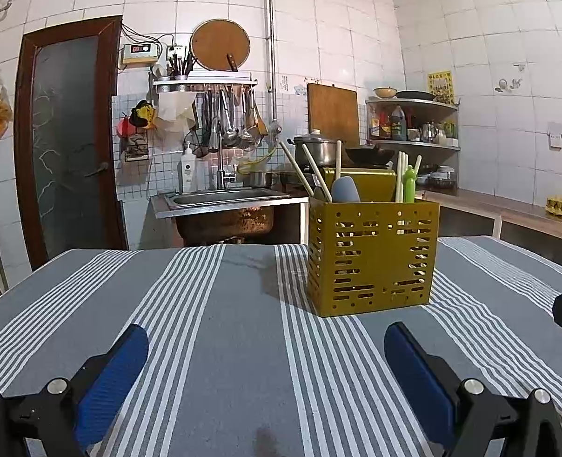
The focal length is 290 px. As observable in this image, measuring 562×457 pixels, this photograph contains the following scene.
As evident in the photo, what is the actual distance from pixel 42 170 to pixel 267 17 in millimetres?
1666

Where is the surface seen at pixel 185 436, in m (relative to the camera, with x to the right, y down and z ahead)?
(-0.065, 0.143, 0.152)

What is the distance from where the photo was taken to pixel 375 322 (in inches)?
11.68

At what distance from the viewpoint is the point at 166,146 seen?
146.8 centimetres

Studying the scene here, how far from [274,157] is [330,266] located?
59.54 inches

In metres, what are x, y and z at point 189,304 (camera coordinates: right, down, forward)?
(-0.113, 0.094, 0.336)

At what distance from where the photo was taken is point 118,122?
131.1 cm

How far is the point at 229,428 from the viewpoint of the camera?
0.540 feet

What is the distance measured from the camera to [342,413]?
0.178m

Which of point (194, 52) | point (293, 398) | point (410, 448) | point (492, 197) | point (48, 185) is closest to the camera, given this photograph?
point (410, 448)

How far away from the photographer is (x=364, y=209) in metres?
0.299

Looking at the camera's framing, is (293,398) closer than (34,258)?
Yes

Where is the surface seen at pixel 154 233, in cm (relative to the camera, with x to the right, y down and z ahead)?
(-71.8, 2.4, 153.2)

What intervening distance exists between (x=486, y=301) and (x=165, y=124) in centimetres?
146.2

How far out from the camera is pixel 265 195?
1378mm

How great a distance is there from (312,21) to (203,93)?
1041 millimetres

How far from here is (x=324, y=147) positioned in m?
1.462

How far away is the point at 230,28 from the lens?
4.721 ft

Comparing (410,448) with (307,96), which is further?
(307,96)

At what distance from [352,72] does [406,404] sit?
7.342 ft

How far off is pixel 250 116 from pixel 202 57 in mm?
469

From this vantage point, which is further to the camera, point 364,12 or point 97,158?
point 364,12

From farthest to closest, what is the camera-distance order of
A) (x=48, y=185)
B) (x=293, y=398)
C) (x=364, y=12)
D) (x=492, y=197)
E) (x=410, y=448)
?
(x=364, y=12) → (x=492, y=197) → (x=48, y=185) → (x=293, y=398) → (x=410, y=448)
